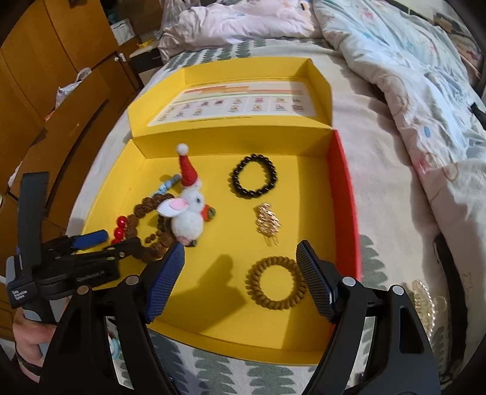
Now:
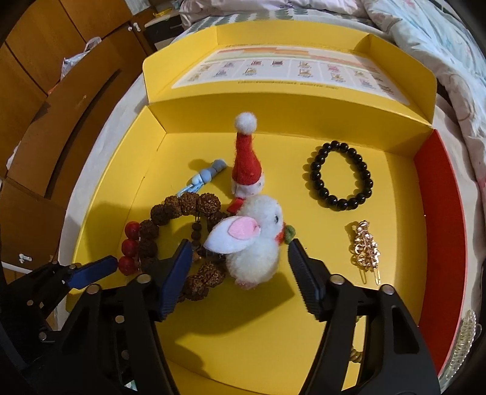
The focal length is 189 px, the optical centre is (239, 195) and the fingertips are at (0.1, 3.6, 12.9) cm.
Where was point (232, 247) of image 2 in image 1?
[171, 213]
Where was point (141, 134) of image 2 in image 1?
[127, 159]
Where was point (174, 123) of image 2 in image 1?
[150, 151]
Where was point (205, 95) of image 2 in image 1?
[168, 132]
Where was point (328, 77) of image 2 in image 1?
[249, 108]
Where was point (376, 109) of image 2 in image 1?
[278, 126]
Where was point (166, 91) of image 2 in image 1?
[144, 128]
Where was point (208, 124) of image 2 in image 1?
[172, 150]
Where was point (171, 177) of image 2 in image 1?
[148, 187]
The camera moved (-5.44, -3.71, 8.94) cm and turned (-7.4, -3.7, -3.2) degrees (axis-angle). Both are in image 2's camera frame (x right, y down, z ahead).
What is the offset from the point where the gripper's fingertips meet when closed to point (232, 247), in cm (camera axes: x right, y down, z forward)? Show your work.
Same point in image 1: (171, 213)
Lens distortion: small
With the camera's turn undone = (171, 213) rotated by (7.4, 3.7, 3.2) degrees = (184, 185)
Disparity in y = 185 - 247 = -62 px
Pixels from centre = 185 - 195 = -10 px
Depth = (focal length * move down - pixels from centre * move ahead) / disparity = (189 * (-3.71) - (-10) * 8.94) / (-62) = (-701.19 - (-89.4)) / (-62) = -611.79 / (-62) = 9.9 cm
Right of the camera = (x - centre x) * depth / focal length = (232 - 239) * 9.9 / 189 = -0.4 cm
Down from the camera = (y - centre y) * depth / focal length = (247 - 195) * 9.9 / 189 = 2.7 cm
Offset = (right, down, depth) - fingertips = (-0.4, 2.7, 9.9) - (0.1, 3.6, 12.9) = (-0.5, -0.9, -3.0) cm
Between the fingers? maybe
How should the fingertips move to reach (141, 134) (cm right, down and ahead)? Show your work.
Same point in image 1: (127, 159)
Lens distortion: too large to triangulate
Depth ≈ 19.2 cm
Right of the camera ≈ -11.6 cm
Down from the camera ≈ -7.1 cm
Offset = (right, down, depth) - fingertips = (-11.6, -7.1, 19.2) - (0.1, 3.6, 12.9) = (-11.7, -10.7, 6.3) cm
Between the fingers? no
